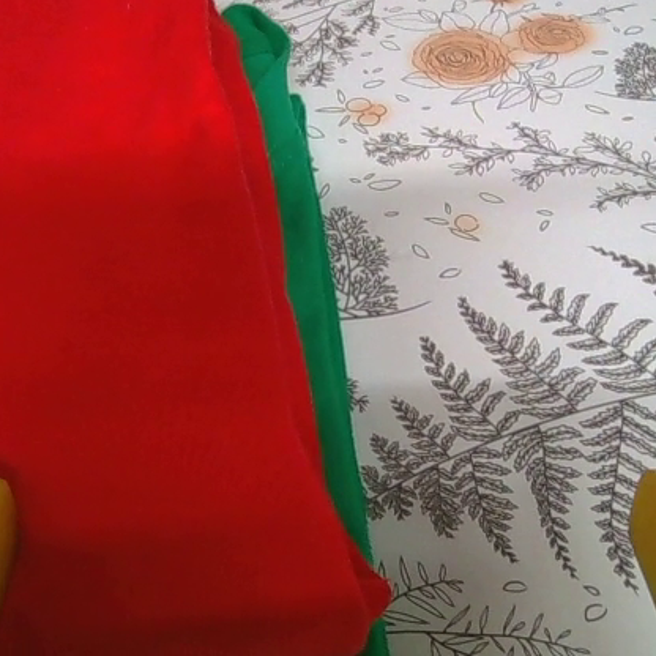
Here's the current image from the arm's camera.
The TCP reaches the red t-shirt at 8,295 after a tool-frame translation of 57 millimeters left, 21 millimeters up and 28 millimeters forward.
